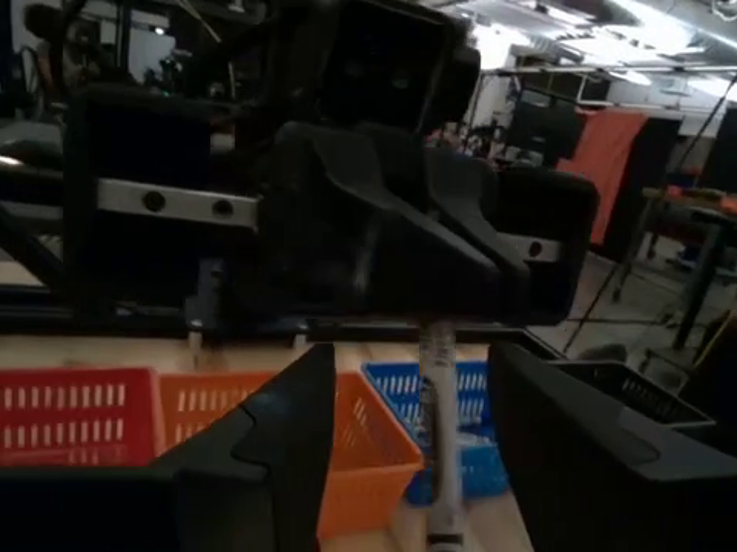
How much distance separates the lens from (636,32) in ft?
15.228

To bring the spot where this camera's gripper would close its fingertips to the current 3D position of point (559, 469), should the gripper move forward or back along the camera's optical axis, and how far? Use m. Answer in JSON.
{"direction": "back", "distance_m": 0.035}

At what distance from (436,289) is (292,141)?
0.213ft

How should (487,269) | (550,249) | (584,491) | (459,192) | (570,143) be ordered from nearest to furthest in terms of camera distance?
(584,491) < (487,269) < (459,192) < (550,249) < (570,143)

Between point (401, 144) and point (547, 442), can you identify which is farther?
point (401, 144)

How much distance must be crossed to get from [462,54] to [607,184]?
511.6 cm

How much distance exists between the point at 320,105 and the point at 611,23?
5.508 m

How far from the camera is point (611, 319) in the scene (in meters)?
3.576

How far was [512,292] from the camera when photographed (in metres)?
0.107

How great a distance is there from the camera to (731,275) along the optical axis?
3.152 meters

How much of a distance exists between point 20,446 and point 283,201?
0.285 m

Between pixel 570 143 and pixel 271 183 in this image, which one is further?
pixel 570 143

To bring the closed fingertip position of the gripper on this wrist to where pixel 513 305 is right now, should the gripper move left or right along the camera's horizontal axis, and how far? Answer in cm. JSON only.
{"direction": "right", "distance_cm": 2.2}

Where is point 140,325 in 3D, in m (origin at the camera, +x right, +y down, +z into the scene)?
(-0.221, 0.048, 0.477)

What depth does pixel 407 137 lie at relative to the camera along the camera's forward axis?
0.171 m

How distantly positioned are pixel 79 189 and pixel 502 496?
1.153 ft

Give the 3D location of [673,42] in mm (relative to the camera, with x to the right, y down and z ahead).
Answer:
(2834, -2180, 4624)

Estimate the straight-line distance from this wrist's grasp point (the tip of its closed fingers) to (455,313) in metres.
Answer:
0.015

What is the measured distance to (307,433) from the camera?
0.078m

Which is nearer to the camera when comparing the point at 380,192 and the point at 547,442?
the point at 547,442

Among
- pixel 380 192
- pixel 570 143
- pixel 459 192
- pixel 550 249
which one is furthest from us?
pixel 570 143

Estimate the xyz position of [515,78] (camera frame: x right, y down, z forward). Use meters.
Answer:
(1.413, -1.905, 4.807)

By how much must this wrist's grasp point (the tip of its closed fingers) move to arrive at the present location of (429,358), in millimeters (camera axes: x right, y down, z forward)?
(5, 1, 12)

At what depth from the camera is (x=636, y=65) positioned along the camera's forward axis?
4722 millimetres

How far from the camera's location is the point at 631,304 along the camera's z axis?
381.5cm

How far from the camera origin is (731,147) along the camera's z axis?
2.531 m

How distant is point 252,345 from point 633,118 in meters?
5.070
